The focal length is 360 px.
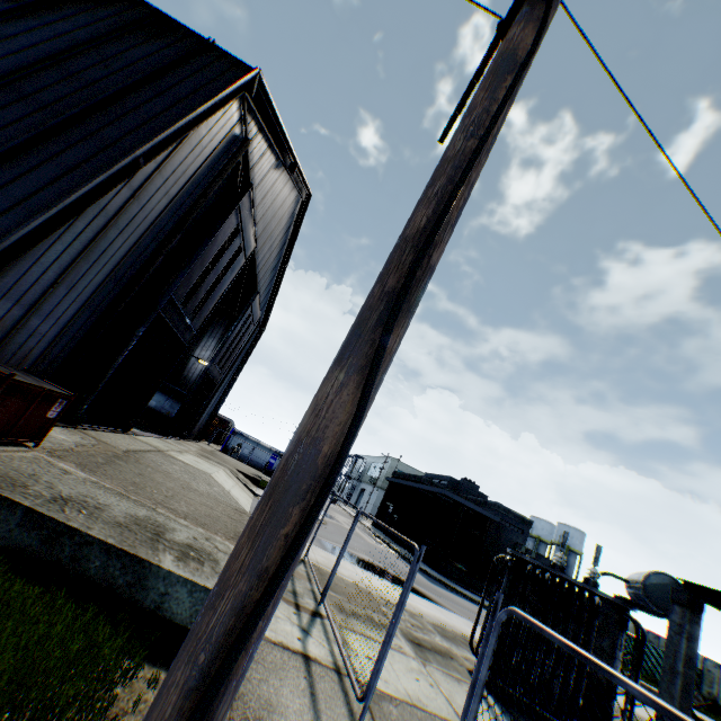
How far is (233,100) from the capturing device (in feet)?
33.7

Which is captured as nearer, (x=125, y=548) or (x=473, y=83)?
(x=473, y=83)

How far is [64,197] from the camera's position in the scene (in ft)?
21.5

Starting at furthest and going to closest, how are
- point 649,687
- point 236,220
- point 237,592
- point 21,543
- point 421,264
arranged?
point 649,687 > point 236,220 > point 21,543 > point 421,264 > point 237,592

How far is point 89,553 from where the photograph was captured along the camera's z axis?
469 cm

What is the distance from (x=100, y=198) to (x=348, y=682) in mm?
10042

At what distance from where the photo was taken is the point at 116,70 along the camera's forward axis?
8.48m

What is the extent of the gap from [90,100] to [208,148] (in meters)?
3.22

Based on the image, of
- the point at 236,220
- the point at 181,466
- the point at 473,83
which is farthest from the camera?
the point at 236,220

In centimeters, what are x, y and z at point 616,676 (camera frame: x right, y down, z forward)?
(161, 199, 227)

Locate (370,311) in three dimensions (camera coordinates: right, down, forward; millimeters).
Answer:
(38, -193, 1417)

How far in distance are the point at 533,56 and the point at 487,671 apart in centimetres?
463

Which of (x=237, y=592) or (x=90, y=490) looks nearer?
(x=237, y=592)

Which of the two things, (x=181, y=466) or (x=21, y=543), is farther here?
(x=181, y=466)

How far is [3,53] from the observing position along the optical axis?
25.0 feet

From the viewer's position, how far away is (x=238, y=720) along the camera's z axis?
3629 millimetres

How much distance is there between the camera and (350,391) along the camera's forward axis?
129cm

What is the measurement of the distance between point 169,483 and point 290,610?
503 centimetres

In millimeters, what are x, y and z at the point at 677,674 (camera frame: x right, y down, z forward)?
(5258, 5201, 5977)

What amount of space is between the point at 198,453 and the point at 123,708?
19721 mm

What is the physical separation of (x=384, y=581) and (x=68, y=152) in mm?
16069

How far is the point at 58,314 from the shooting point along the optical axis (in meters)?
8.34

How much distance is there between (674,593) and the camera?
6.56 meters
